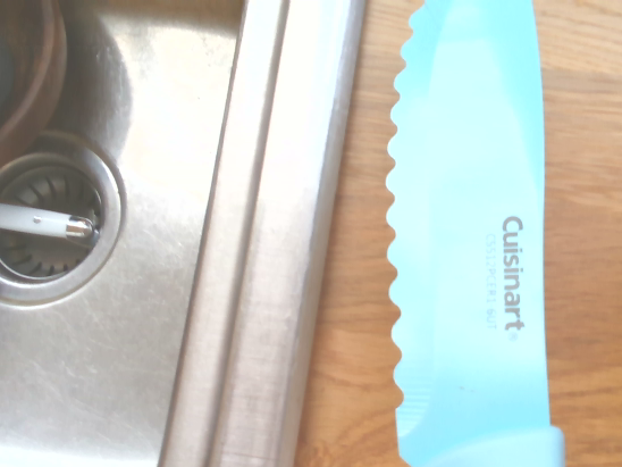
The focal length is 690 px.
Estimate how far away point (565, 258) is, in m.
0.228
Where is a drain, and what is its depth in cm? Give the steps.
Location: (61, 178)
Edge pixels: (60, 133), (60, 295)
Apparent size = 295 − 133 = 162 px
Real size ≈ 5.8 cm
Distance from the camera = focal length × real size ÷ apparent size = 690 × 5.8 ÷ 162 = 24.7 cm
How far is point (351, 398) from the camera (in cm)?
22.5
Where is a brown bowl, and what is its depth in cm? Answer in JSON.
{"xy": [31, 23], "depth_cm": 24.1}
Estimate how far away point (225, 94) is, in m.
0.245
